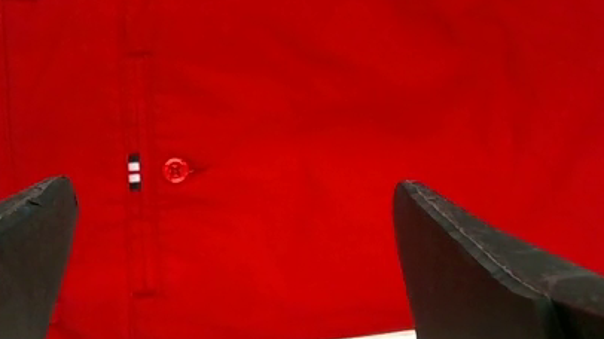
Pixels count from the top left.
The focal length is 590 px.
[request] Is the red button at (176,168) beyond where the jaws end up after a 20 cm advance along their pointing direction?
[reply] nope
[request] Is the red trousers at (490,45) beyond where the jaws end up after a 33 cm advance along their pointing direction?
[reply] nope
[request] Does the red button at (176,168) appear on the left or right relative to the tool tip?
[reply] From what I can see, left.
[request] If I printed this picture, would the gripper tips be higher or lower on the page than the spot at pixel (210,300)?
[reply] In the picture, the gripper tips appear higher than the spot at pixel (210,300).
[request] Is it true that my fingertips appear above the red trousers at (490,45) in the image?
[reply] Nope.
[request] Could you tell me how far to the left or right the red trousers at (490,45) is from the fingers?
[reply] About 15.9 cm to the right, I think.
